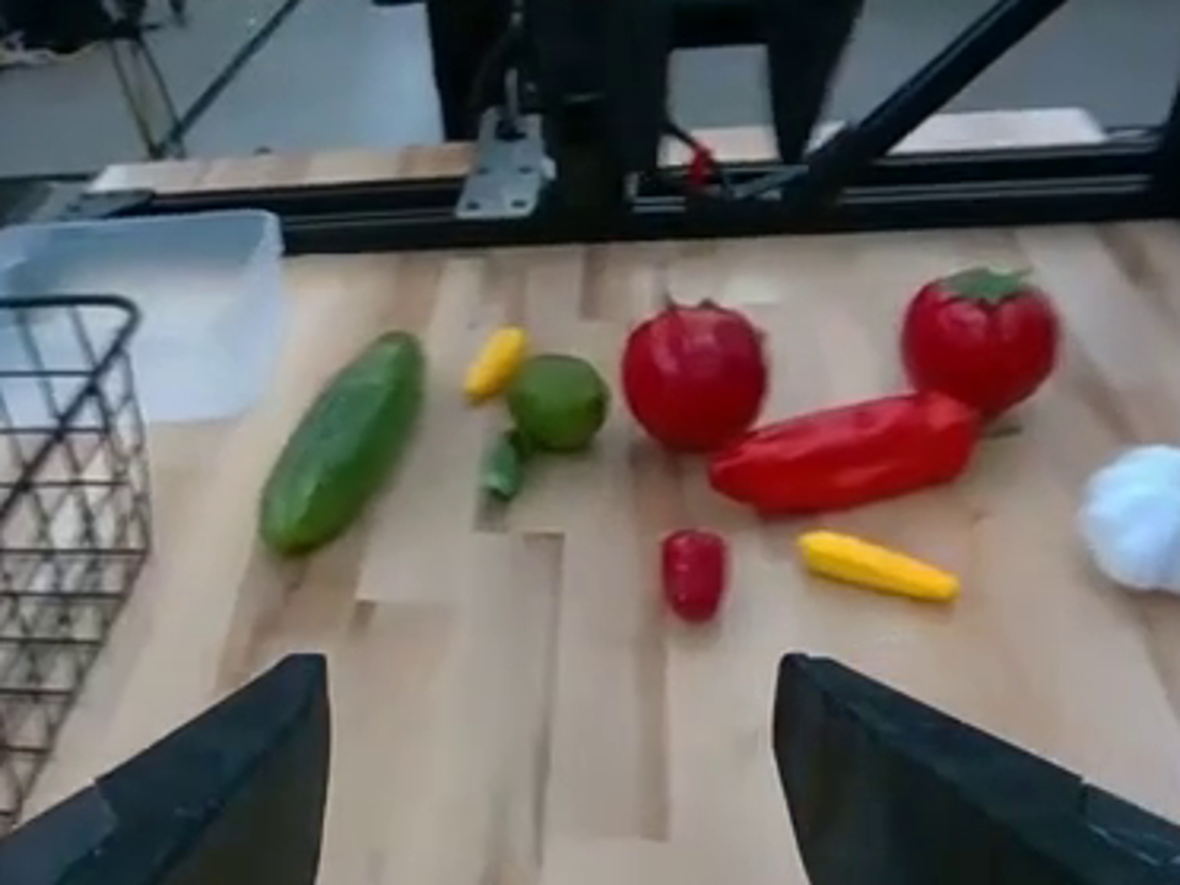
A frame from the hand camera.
Prompt: How much is the distance from the green lime-like fruit at pixel <556, 391> to the green cucumber at pixel <344, 448>? Answer in a sentence.
Response: A string stretched from the green lime-like fruit at pixel <556, 391> to the green cucumber at pixel <344, 448> would measure 10.5 cm.

Prompt: Give me the width of the green lime-like fruit at pixel <556, 391>, please. Answer in a sentence.
Response: The width across the green lime-like fruit at pixel <556, 391> works out to 4.7 cm.

Prompt: Please work out how wide the green cucumber at pixel <344, 448> is. Answer in a sentence.
Response: The green cucumber at pixel <344, 448> has a width of 4.8 cm.

Prompt: Camera-to-green cucumber at pixel <344, 448> range? Answer in a sentence.
Response: From the lens, the green cucumber at pixel <344, 448> is about 48.3 cm away.

Prompt: The white toy garlic bulb at pixel <1168, 505> or the green lime-like fruit at pixel <556, 391>: which one is nearer the camera? Answer in a sentence.
Response: Of the white toy garlic bulb at pixel <1168, 505> and the green lime-like fruit at pixel <556, 391>, the camera is closer to the white toy garlic bulb.

